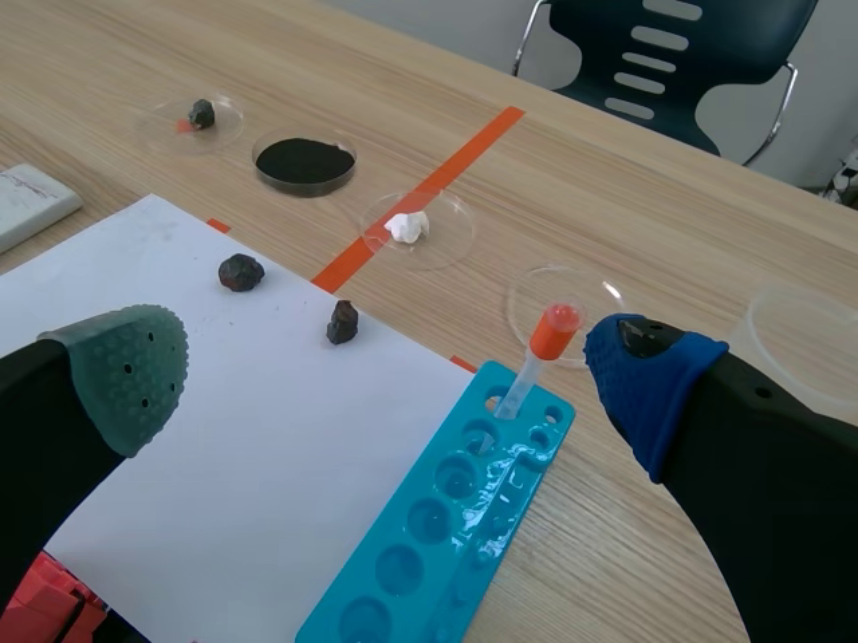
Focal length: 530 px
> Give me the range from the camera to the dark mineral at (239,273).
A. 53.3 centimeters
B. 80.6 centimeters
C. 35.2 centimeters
C
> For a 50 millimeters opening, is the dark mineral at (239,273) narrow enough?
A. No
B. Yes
B
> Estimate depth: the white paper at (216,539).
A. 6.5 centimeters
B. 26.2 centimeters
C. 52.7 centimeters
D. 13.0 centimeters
B
